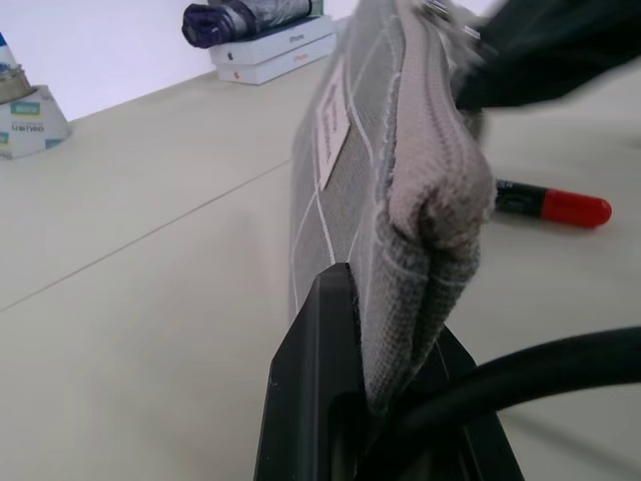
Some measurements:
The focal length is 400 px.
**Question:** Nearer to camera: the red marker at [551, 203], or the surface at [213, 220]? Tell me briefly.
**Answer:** The red marker at [551, 203].

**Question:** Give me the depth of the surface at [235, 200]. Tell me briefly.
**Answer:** Roughly 0.298 m.

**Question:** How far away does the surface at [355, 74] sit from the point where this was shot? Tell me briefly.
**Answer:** Approximately 0.134 m.

